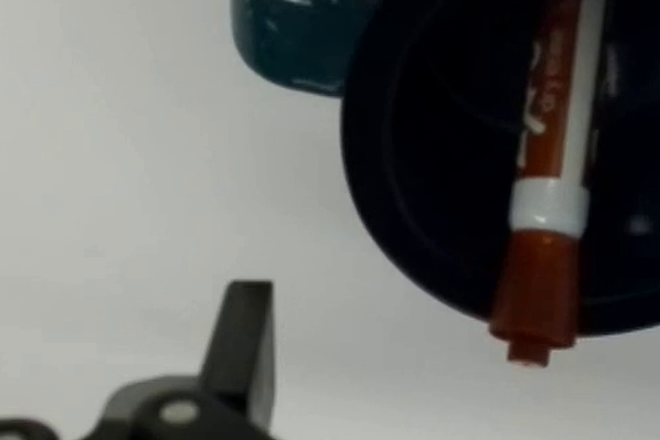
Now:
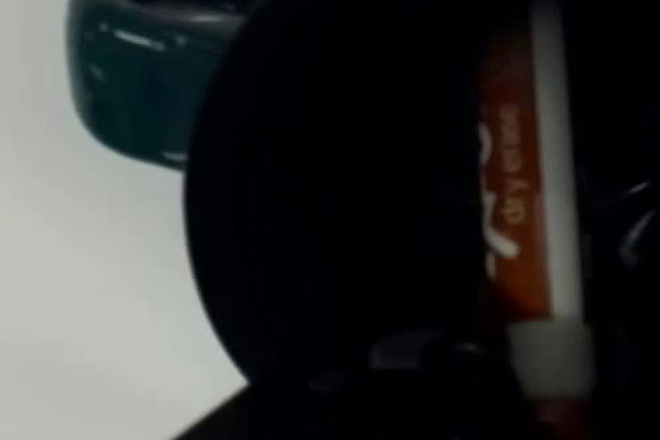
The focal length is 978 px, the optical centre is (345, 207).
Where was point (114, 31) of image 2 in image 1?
out of view
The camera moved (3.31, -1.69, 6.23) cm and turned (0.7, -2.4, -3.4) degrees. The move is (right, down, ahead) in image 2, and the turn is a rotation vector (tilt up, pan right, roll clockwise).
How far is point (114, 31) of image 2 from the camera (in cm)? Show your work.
In image 1: out of view, so can't triangulate
Estimated depth ≈ 15.0 cm
